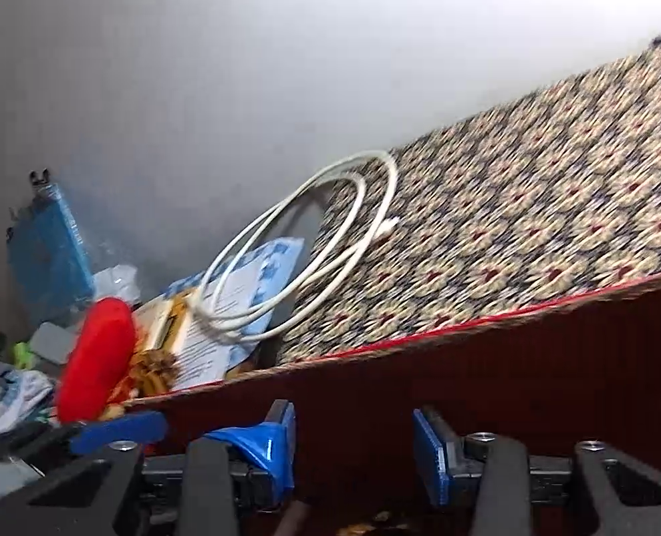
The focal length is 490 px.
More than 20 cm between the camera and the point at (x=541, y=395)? no
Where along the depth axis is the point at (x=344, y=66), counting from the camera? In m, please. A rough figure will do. approximately 0.53 m
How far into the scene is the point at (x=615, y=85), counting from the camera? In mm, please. approximately 417 mm
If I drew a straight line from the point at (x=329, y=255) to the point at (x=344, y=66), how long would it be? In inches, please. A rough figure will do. approximately 9 in
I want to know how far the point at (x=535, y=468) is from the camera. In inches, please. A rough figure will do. approximately 3 in
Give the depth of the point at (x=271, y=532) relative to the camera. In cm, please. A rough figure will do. approximately 29 cm
